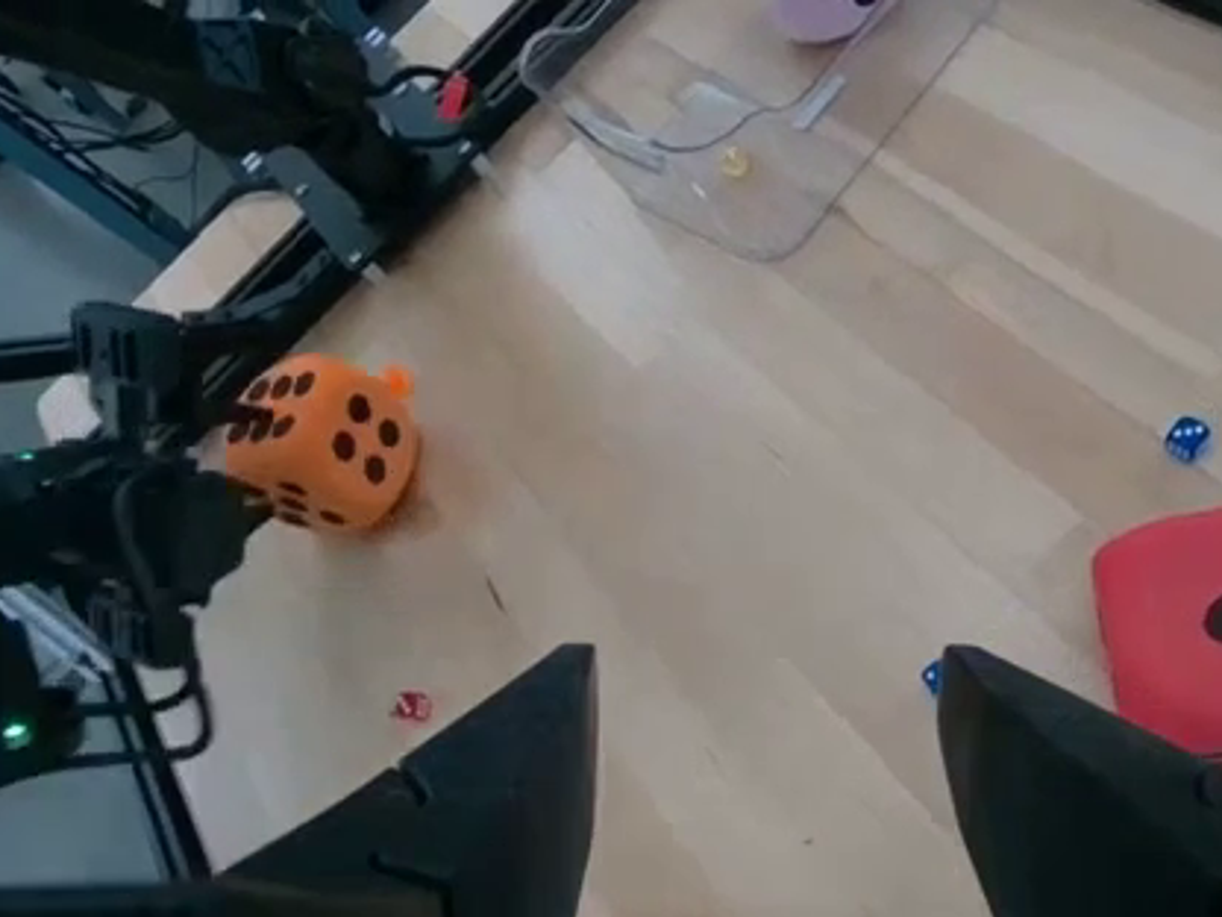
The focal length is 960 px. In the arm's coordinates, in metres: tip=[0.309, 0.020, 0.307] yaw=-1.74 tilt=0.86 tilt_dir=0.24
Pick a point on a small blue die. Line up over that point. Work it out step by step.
Small blue die: pixel (1188, 436)
Where the gripper would land: (1058, 863)
Offset right in the picture: about 0.078 m
Offset up in the picture: about 0.171 m
Picture right, in the arm's axes = (cos(yaw), sin(yaw)) = (cos(-1.74), sin(-1.74)) = (-0.168, -0.986)
Picture up, in the arm's axes = (-sin(yaw), cos(yaw)) = (0.986, -0.168)
Move = offset right * picture right + offset up * picture up = 0.078 * (-0.168, -0.986) + 0.171 * (0.986, -0.168) = (0.156, -0.106) m
New position = tip + move = (0.309, 0.020) + (0.156, -0.106) = (0.465, -0.086) m
Distance to move = sqrt(0.156^2 + (-0.106)^2) = 0.189 m
Already lined up (within 0.02 m)? 0.189 >= 0.02, so no
